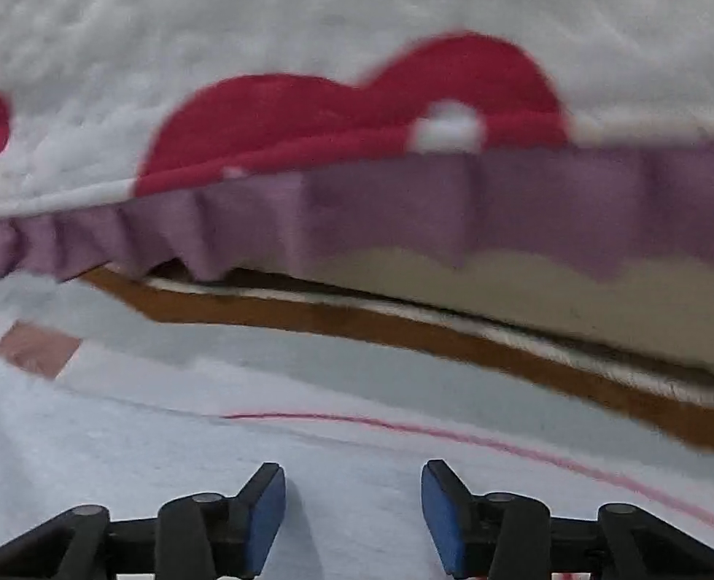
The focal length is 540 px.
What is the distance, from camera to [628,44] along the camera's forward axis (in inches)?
5.02

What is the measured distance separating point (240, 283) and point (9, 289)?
176 mm

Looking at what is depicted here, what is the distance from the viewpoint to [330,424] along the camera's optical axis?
0.205 meters

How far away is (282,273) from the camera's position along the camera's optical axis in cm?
25.4

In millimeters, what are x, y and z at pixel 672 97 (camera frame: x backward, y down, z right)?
(-129, -57, 89)

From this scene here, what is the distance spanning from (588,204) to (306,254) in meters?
0.117

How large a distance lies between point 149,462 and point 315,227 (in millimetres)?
110

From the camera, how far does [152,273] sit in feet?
0.951

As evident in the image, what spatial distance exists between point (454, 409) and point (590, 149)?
109 mm

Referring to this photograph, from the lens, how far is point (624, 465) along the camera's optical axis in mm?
174

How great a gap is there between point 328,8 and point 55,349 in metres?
0.219

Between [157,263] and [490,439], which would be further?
[157,263]

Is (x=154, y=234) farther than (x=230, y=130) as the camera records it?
Yes

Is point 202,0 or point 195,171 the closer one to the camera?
point 202,0

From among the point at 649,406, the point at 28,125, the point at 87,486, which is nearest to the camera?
the point at 87,486

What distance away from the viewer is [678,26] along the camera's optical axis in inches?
4.61

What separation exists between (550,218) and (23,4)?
0.840 feet

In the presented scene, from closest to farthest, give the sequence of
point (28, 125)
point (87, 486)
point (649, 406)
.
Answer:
point (87, 486) < point (649, 406) < point (28, 125)

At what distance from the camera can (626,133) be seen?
5.60 inches

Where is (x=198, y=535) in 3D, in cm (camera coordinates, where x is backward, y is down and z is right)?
(-7.6, 3.8, -2.5)

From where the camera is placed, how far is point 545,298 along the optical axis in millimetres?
205

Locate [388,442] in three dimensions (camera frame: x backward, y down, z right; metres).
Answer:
(-0.196, 0.056, 0.012)

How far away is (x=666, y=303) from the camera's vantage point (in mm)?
180
